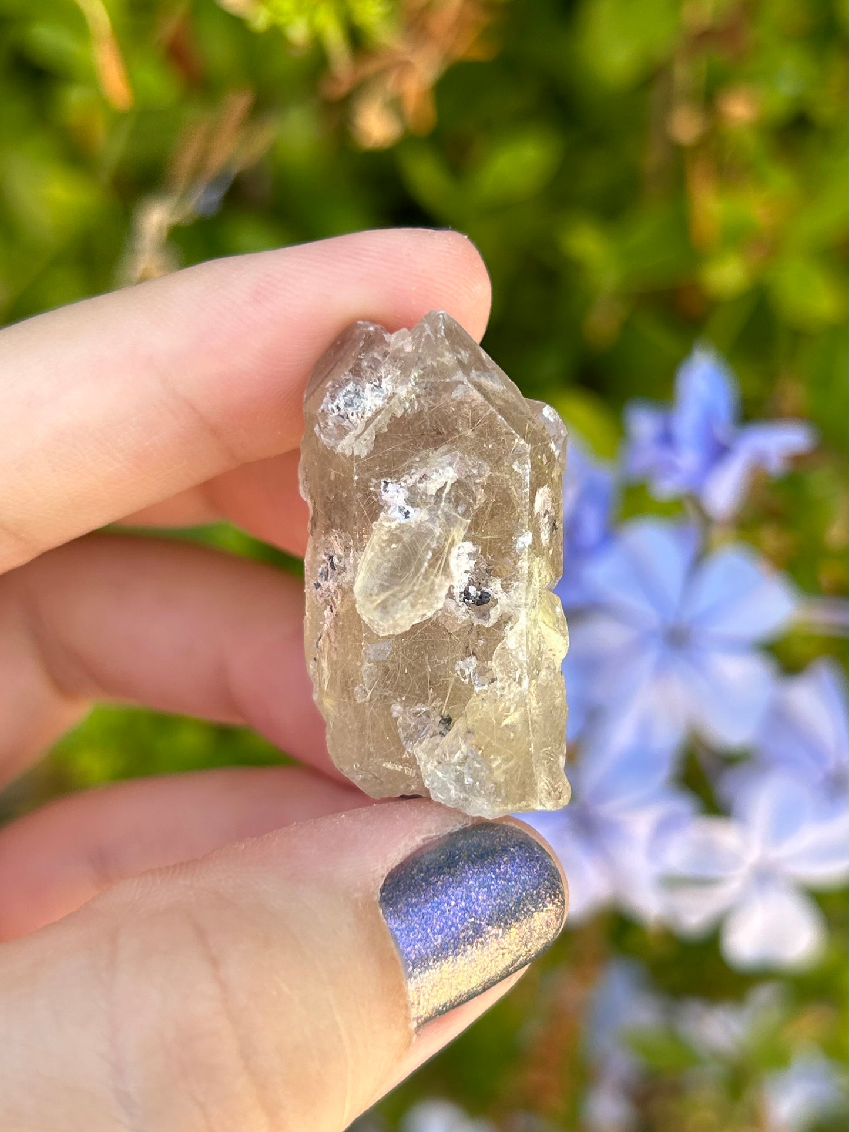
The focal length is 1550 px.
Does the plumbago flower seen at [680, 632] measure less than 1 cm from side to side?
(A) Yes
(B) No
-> B
